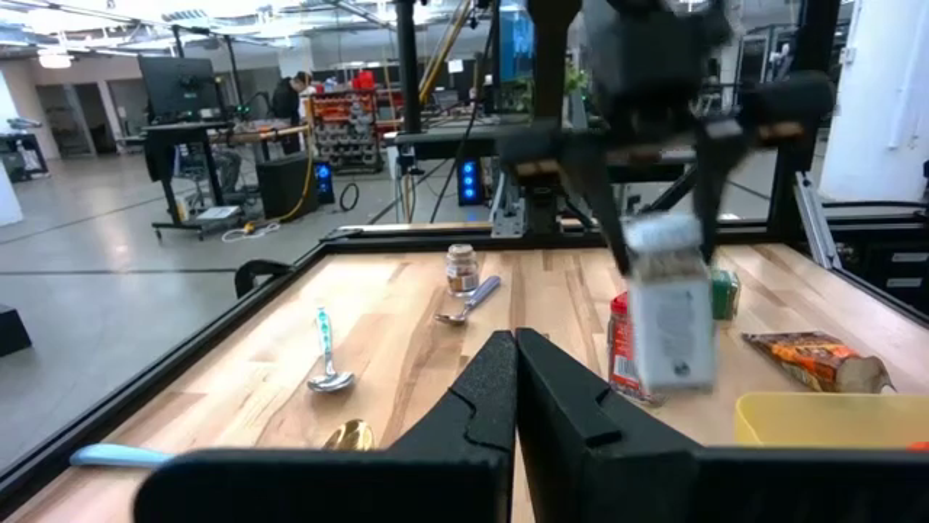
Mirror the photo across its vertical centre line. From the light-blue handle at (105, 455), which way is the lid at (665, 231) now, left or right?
left
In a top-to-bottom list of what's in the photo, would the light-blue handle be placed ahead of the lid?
no
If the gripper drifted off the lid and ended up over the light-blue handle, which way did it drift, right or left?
left
